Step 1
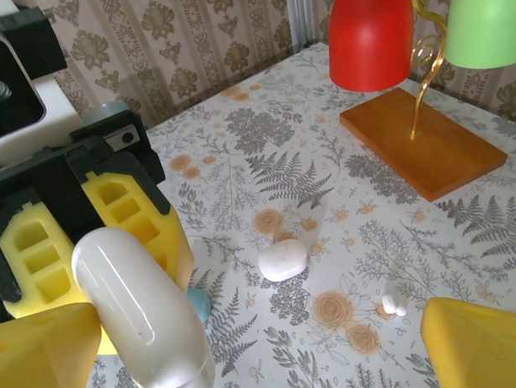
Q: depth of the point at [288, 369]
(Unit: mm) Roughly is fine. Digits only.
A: 329
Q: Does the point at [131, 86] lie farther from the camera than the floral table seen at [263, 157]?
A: Yes
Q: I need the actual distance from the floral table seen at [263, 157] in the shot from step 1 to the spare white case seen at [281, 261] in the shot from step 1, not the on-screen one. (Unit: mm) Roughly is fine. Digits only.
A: 213
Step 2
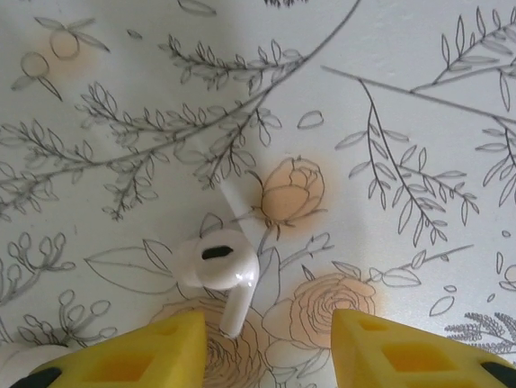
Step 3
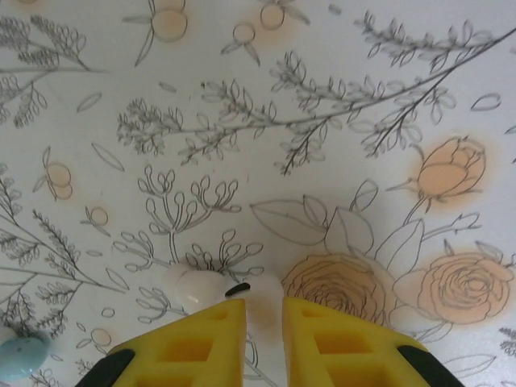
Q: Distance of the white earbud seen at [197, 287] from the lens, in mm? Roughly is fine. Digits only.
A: 112
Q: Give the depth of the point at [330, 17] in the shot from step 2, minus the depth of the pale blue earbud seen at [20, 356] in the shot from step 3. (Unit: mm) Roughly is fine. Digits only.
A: -40
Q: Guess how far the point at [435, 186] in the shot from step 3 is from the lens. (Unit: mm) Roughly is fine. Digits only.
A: 93
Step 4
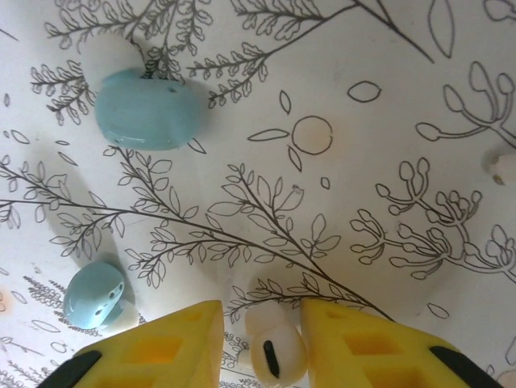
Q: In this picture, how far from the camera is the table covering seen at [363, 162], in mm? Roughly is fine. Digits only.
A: 71
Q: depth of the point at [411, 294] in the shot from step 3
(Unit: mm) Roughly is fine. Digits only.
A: 103
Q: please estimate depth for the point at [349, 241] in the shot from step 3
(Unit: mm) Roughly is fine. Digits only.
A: 102
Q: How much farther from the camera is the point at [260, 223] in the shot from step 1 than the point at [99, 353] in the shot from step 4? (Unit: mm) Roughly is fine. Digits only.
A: 393
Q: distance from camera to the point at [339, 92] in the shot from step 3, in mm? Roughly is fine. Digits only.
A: 90
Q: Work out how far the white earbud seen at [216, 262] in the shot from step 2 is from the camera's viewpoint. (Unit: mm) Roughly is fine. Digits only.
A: 98
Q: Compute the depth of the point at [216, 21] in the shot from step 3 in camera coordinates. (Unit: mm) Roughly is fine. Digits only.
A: 90
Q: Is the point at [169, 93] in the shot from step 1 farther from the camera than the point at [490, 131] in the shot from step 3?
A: Yes
